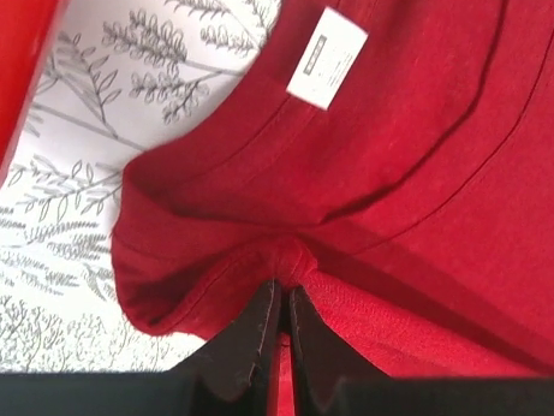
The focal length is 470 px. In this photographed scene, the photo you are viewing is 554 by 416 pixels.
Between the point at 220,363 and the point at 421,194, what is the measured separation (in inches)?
4.83

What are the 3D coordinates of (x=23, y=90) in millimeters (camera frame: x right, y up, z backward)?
(-41, 19, -78)

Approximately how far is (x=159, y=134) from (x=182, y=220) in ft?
0.103

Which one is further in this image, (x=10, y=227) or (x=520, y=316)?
(x=520, y=316)

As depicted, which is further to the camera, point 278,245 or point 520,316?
point 520,316

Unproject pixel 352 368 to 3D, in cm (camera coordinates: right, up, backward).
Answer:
(1.3, -2.8, -8.0)

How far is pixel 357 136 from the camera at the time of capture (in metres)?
0.164

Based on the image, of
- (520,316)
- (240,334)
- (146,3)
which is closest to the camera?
(240,334)

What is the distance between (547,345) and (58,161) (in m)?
0.231

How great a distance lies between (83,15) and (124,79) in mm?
21

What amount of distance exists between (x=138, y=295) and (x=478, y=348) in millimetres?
155

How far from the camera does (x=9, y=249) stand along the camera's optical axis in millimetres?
174

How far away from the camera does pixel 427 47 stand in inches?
6.04

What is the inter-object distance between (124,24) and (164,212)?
0.202 ft

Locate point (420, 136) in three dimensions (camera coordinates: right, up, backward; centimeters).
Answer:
(5.2, 2.6, -17.1)

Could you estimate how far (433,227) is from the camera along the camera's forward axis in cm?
18.8

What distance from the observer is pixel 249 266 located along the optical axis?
0.173m

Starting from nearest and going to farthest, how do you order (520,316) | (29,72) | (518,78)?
(29,72)
(518,78)
(520,316)

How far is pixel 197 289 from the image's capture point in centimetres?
17.7

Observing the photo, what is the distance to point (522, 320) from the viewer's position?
21.4 centimetres

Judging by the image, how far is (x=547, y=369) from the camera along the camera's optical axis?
9.03 inches

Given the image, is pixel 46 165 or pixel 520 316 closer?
pixel 46 165

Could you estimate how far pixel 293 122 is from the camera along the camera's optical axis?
160 mm
